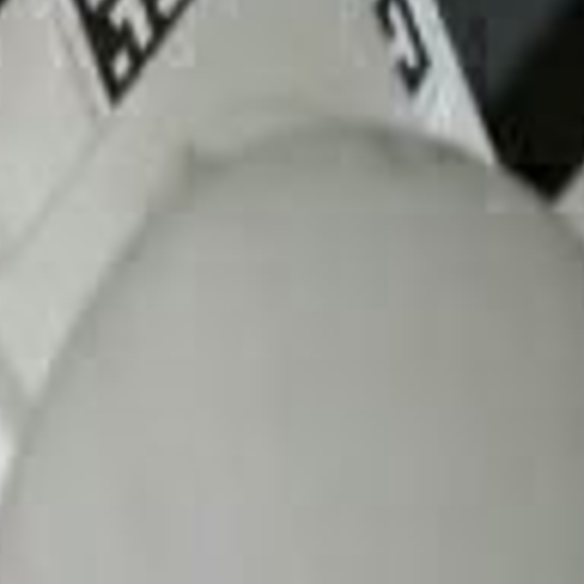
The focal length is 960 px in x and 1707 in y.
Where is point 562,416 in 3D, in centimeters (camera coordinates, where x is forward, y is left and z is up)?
(7.1, -1.9, -0.5)

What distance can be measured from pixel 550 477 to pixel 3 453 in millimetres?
113

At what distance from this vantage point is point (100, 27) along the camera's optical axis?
0.167 meters

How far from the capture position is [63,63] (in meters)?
0.169

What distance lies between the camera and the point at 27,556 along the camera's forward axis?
76 mm

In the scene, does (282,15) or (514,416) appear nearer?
(514,416)

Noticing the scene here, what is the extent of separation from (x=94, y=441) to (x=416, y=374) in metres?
0.026

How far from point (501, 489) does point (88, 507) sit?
0.103ft

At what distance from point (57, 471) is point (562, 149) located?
14.6 centimetres

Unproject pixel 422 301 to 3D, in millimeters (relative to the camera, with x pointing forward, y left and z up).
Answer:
(74, -10, 0)

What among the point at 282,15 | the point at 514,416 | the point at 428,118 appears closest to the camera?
the point at 514,416

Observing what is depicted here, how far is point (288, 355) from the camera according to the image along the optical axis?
0.074 m

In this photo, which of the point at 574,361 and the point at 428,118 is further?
the point at 428,118

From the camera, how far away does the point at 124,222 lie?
12.9cm

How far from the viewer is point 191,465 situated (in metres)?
0.073

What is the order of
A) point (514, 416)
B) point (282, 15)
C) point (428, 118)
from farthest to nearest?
point (428, 118), point (282, 15), point (514, 416)

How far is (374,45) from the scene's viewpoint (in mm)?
130

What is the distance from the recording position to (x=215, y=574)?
7.1 cm

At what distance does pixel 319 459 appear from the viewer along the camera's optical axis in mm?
72

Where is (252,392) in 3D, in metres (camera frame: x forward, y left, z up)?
(0.074, 0.003, -0.004)

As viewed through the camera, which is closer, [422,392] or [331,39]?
[422,392]
